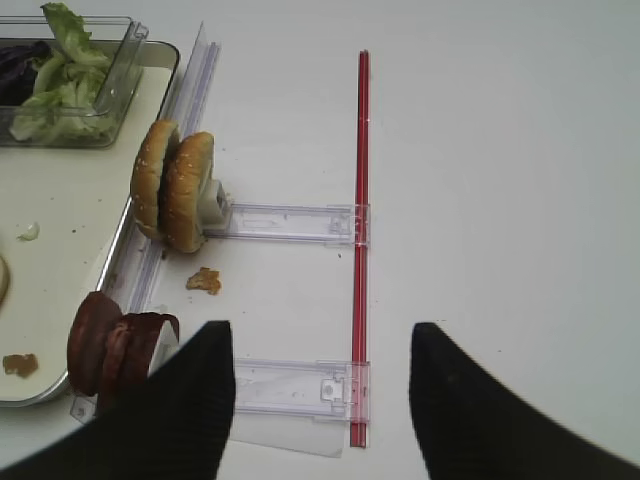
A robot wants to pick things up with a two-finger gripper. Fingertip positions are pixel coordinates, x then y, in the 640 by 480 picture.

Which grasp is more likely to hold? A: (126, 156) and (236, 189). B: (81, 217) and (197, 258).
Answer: A

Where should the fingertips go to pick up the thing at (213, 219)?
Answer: [[120, 165], [235, 188]]

